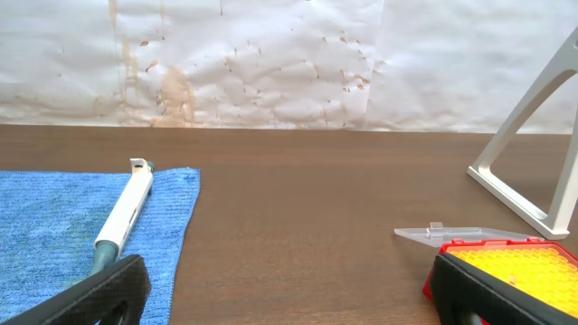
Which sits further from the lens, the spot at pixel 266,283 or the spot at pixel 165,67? The spot at pixel 165,67
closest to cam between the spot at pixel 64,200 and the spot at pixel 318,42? The spot at pixel 64,200
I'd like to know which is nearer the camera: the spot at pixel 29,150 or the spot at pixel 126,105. The spot at pixel 29,150
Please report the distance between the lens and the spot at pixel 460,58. 621 mm
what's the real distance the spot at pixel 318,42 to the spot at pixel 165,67 297 mm
